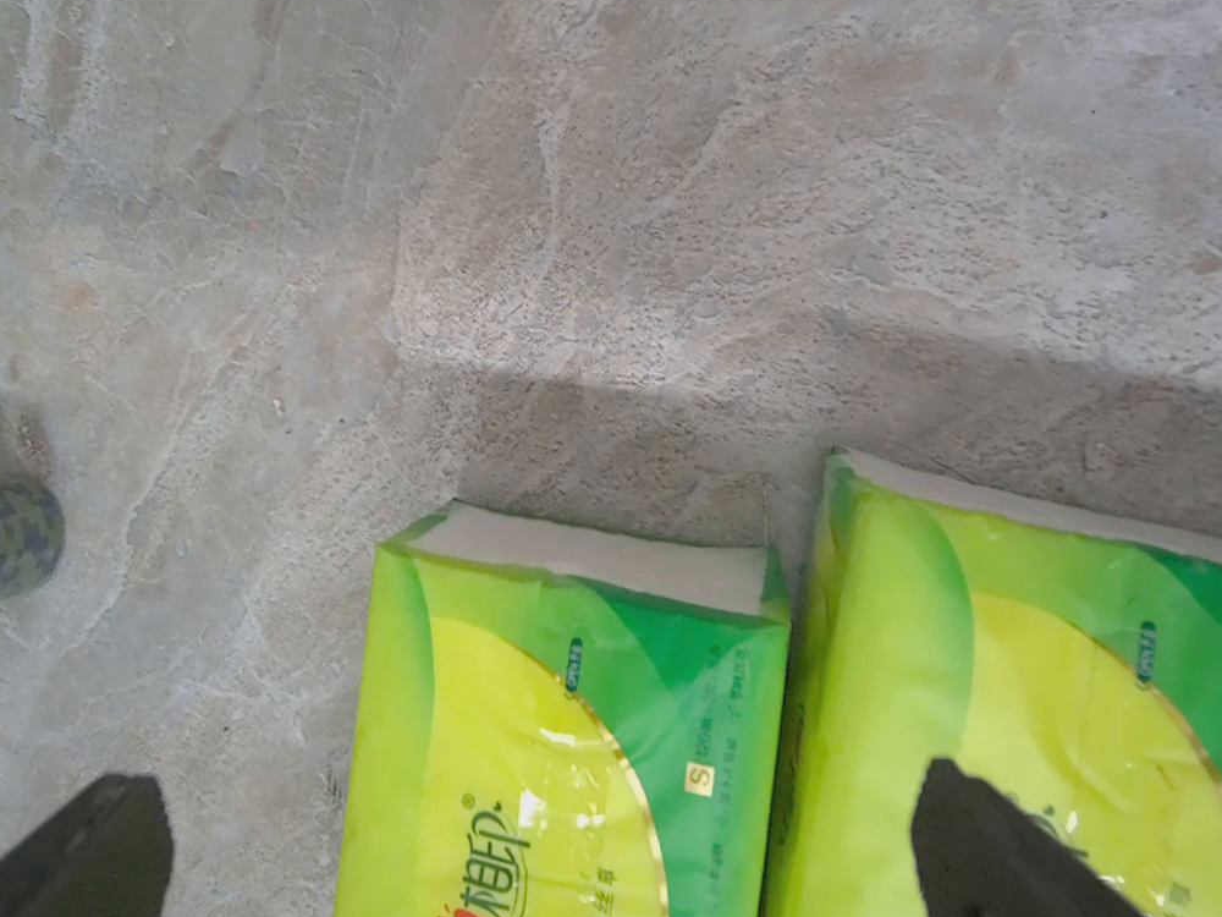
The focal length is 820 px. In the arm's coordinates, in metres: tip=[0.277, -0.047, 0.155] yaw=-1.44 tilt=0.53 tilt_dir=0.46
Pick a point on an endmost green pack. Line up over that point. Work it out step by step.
Endmost green pack: at (572, 658)
Going straight down, the gripper lands at: (616, 609)
Error right in the picture ≈ -0.009 m
Error up in the picture ≈ -0.010 m
Picture right, in the arm's axes = (cos(yaw), sin(yaw)) = (cos(-1.44), sin(-1.44)) = (0.130, -0.991)
Picture up, in the arm's axes = (-sin(yaw), cos(yaw)) = (0.991, 0.130)
Move = error right * picture right + error up * picture up = -0.009 * (0.130, -0.991) + (-0.010) * (0.991, 0.130) = (-0.011, 0.008) m
Goal = tip + move = (0.277, -0.047) + (-0.011, 0.008) = (0.266, -0.039) m
Distance to move = sqrt((-0.011)^2 + 0.008^2) = 0.014 m
Already lined up (within 0.02 m)? 0.014 < 0.02, so yes
